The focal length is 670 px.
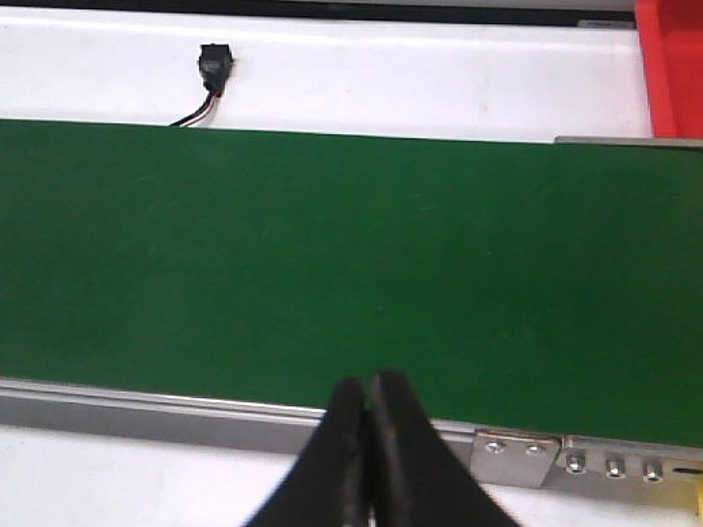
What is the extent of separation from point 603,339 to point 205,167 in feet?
0.68

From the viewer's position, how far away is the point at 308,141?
0.35 meters

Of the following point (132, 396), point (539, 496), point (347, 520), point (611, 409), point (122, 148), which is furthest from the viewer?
point (122, 148)

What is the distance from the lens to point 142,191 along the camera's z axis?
339 mm

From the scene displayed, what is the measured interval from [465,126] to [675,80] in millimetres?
143

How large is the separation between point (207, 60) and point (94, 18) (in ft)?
0.42

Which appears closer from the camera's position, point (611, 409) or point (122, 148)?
point (611, 409)

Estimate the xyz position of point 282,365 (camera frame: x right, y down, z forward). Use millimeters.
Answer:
(-29, 43, 285)

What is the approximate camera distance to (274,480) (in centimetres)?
33.2

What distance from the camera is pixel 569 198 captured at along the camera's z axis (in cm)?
31.4

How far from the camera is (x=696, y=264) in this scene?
0.953 ft

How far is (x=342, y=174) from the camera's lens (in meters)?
0.33

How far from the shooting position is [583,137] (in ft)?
1.09

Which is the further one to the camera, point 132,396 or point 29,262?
point 29,262

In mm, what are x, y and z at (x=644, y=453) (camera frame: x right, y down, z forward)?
(110, 71, 254)

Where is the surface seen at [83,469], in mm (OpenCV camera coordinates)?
(-134, 103, 342)

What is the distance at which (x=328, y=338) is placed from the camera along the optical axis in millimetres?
290

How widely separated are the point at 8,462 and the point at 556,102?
0.39 m

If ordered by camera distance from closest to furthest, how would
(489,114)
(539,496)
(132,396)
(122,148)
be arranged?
(132,396) → (539,496) → (122,148) → (489,114)

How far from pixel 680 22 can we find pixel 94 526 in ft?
1.54

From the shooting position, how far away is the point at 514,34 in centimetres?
47.8

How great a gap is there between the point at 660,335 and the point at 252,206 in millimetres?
193

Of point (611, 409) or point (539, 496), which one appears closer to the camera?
point (611, 409)
